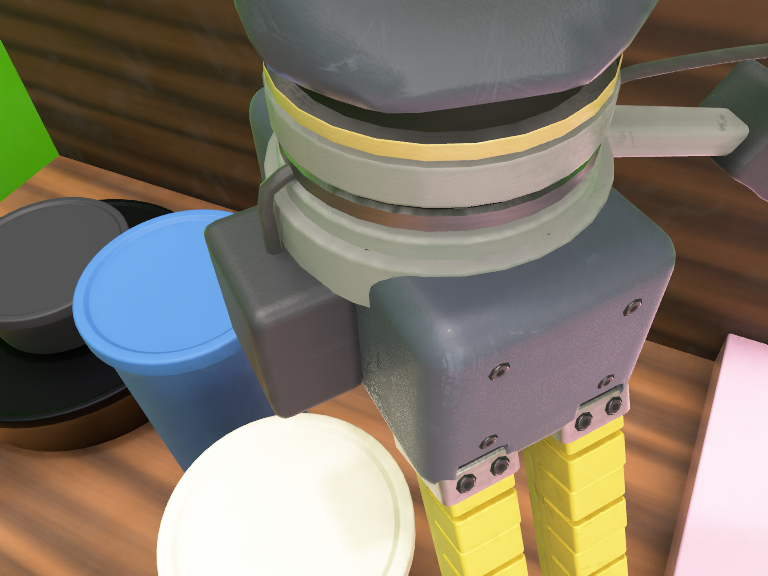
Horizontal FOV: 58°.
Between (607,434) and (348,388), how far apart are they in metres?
0.06

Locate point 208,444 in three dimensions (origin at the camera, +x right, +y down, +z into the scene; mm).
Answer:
(-86, 77, 342)

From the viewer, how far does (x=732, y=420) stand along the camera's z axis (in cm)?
45.3

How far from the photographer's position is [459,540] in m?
0.15

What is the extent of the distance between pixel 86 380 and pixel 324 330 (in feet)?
1.30

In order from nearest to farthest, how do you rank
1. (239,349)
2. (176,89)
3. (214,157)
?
(239,349) → (176,89) → (214,157)

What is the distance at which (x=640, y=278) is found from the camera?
0.399ft

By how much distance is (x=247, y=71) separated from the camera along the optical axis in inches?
21.20

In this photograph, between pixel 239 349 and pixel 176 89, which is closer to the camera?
pixel 239 349

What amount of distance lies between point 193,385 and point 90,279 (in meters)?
0.07

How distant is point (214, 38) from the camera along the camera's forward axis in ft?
1.74

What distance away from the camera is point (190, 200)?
693 mm

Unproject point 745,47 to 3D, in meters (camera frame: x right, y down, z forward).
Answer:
(0.080, -0.053, 0.154)

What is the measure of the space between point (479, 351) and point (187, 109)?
552 millimetres

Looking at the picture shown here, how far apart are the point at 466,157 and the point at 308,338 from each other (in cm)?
5.1

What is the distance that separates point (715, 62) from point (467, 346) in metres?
0.09

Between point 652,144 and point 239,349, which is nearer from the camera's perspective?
point 652,144

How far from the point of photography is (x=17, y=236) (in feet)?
1.67

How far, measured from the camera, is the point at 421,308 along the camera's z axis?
0.376ft

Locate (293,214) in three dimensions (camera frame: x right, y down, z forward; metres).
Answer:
(-0.017, -0.014, 0.128)

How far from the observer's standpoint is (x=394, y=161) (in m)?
0.11

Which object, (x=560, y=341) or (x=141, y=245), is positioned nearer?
(x=560, y=341)

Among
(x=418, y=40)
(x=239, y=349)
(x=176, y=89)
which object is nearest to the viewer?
(x=418, y=40)
